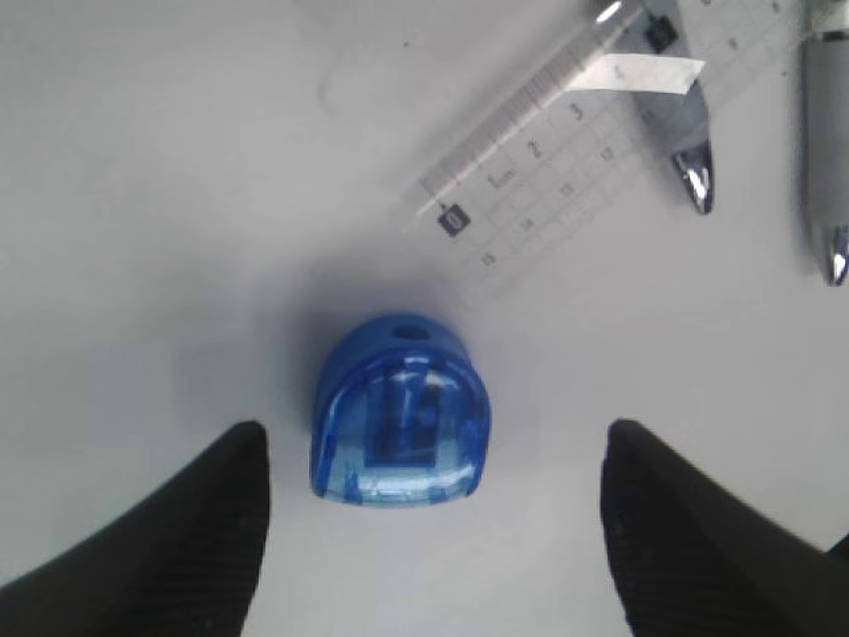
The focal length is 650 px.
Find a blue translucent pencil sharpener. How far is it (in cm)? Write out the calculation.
Location: (402, 404)
Edges: (394, 506), (410, 316)
Apparent size = sqrt((410 - 394)^2 + (506 - 316)^2) = 191 px
Actual size ≈ 4.0 cm
Depth = focal length * actual size / apparent size = 650 * 4.0 / 191 = 13.6 cm
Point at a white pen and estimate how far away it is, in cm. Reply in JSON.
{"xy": [827, 49], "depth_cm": 12.9}
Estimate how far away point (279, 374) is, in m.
0.139
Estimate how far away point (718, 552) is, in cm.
7.8
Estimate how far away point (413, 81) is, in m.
0.123
